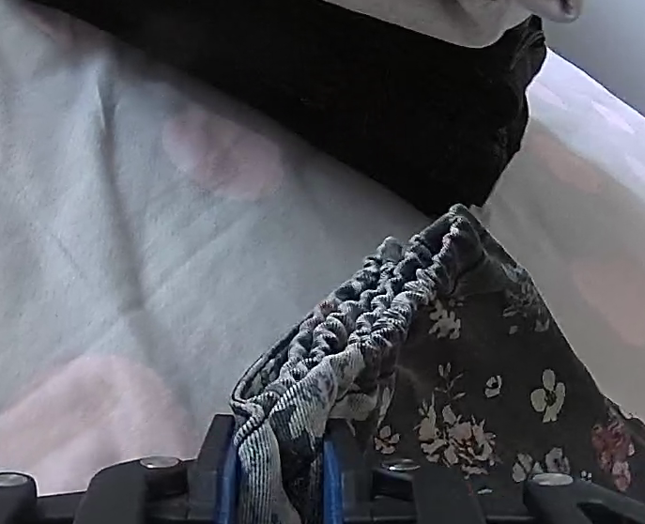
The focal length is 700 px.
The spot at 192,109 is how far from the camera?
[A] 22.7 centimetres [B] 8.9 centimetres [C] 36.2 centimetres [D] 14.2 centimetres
[C]

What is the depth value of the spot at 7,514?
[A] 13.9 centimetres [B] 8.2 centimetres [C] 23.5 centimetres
[B]

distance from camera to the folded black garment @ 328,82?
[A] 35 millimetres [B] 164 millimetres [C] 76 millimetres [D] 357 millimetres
[D]

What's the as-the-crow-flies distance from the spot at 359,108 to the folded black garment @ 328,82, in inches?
0.8 inches.

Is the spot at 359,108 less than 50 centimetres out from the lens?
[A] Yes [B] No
[A]

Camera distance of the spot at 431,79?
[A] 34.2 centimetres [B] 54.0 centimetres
[A]

